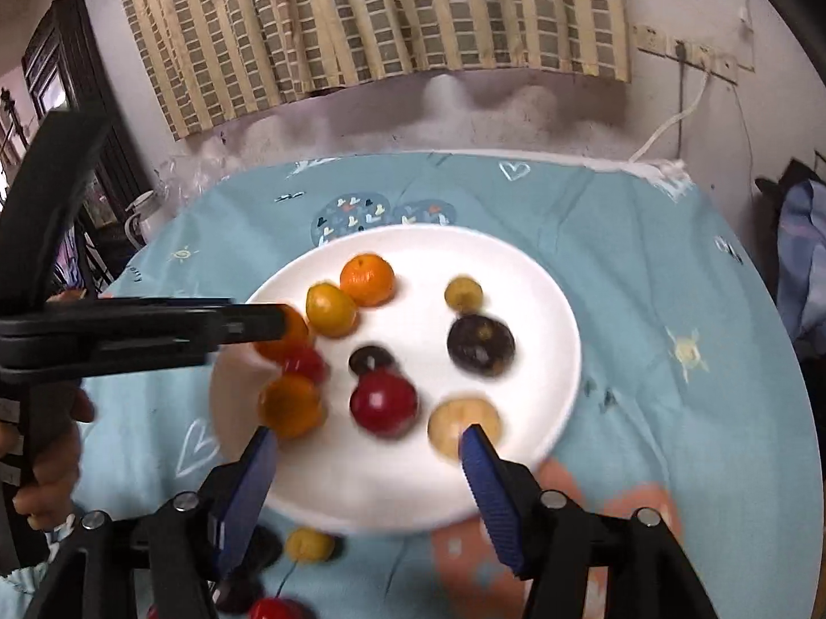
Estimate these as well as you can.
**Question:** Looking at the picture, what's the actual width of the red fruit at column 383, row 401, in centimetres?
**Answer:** Approx. 3.8 centimetres

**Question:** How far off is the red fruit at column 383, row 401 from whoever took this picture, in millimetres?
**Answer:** Approx. 188 millimetres

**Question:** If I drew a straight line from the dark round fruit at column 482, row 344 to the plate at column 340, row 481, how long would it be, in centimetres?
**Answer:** Approx. 12.0 centimetres

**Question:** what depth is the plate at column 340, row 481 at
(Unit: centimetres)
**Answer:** Approx. 19.7 centimetres

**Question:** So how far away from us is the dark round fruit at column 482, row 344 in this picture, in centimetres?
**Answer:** Approx. 21.0 centimetres

